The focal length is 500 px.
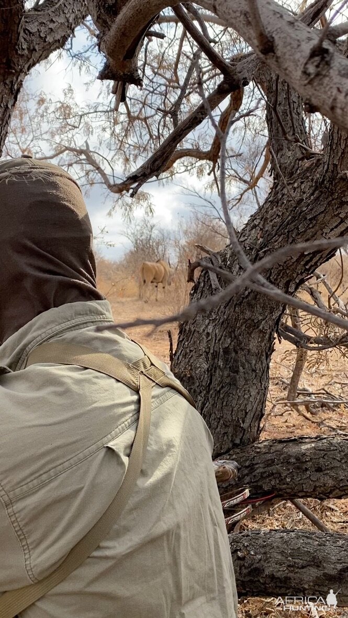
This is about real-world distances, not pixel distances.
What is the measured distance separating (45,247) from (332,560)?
1.76 meters

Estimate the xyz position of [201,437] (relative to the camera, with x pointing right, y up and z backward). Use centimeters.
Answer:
(8, -36, -139)

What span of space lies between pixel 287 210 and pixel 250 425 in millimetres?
1157

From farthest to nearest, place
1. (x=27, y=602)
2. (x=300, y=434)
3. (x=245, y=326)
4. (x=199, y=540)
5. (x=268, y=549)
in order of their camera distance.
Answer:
(x=300, y=434) → (x=245, y=326) → (x=268, y=549) → (x=199, y=540) → (x=27, y=602)

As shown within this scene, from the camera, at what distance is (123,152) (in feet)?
19.9

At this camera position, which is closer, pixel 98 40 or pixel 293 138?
pixel 98 40

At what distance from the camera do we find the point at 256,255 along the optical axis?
2.54 m

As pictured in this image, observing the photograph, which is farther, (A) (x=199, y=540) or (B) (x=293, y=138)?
(B) (x=293, y=138)

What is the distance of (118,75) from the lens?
2.25 m

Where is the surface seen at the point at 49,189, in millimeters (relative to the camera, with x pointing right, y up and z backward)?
(-333, 321, -1325)

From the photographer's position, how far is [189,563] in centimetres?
120

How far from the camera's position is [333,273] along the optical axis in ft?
40.4

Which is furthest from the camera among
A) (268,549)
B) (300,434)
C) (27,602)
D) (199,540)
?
(300,434)

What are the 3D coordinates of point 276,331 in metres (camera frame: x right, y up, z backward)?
(0.57, -0.13, -2.77)

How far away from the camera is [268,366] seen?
2.74 metres

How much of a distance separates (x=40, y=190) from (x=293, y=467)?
1.85 meters

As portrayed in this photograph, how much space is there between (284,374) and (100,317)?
7917 millimetres

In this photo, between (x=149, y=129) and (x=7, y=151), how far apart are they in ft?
16.0

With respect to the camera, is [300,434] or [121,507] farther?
[300,434]

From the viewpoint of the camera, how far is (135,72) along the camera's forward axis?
2262mm

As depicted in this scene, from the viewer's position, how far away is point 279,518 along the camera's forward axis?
3.96 meters

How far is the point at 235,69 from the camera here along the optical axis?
2326mm

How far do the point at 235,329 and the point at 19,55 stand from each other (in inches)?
64.6
